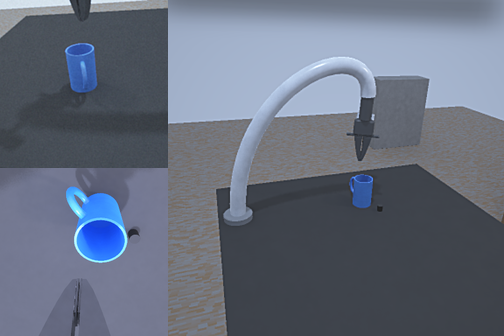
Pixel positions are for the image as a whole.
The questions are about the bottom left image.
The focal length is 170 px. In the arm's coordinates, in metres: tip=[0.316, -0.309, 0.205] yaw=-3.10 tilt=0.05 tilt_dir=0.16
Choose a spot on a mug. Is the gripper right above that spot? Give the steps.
Mug: at (97, 233)
Where the gripper would land: (89, 213)
Gap right in the picture ≈ 0.016 m
Gap up in the picture ≈ -0.028 m
Picture right, in the arm's axes = (cos(yaw), sin(yaw)) = (cos(-3.10), sin(-3.10)) = (-0.999, -0.042)
Picture up, in the arm's axes = (-sin(yaw), cos(yaw)) = (0.042, -0.999)
Move = gap right * picture right + gap up * picture up = 0.016 * (-0.999, -0.042) + (-0.028) * (0.042, -0.999) = (-0.017, 0.027) m
Target = tip + move = (0.316, -0.309) + (-0.017, 0.027) = (0.299, -0.282) m
Distance to move = sqrt((-0.017)^2 + 0.027^2) = 0.032 m
Lined up (within 0.02 m)? 0.032 >= 0.02, so no
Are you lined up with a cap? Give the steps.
Cap: at (134, 236)
Where the gripper would land: (89, 213)
Gap right in the picture ≈ 0.079 m
Gap up in the picture ≈ -0.035 m
Picture right, in the arm's axes = (cos(yaw), sin(yaw)) = (cos(-3.10), sin(-3.10)) = (-0.999, -0.042)
Picture up, in the arm's axes = (-sin(yaw), cos(yaw)) = (0.042, -0.999)
Move = gap right * picture right + gap up * picture up = 0.079 * (-0.999, -0.042) + (-0.035) * (0.042, -0.999) = (-0.080, 0.032) m
Target = tip + move = (0.316, -0.309) + (-0.080, 0.032) = (0.236, -0.277) m
Distance to move = sqrt((-0.080)^2 + 0.032^2) = 0.086 m
Lined up (within 0.02 m)? 0.086 >= 0.02, so no
